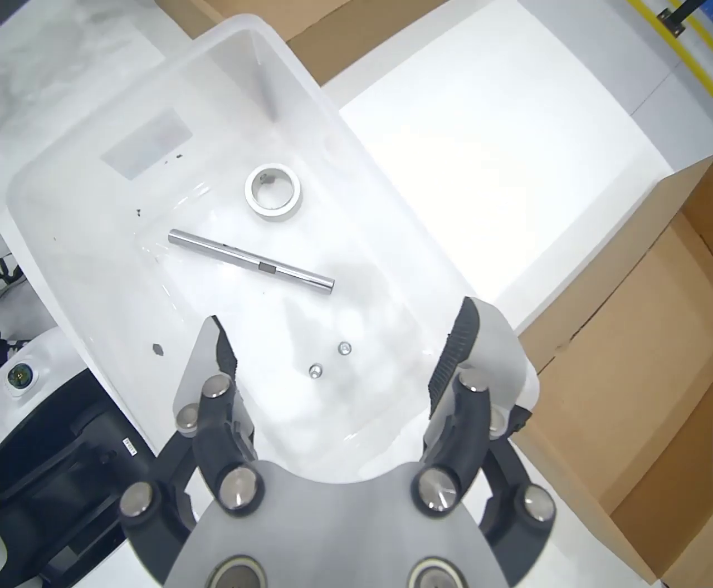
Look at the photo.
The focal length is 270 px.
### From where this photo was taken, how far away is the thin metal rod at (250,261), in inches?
9.5 in.

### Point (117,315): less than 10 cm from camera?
Nope.

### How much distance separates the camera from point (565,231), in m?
0.264 m.

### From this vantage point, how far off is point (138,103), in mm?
159 mm.

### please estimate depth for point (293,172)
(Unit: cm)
24.2 cm.

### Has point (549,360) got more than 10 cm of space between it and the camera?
Yep.

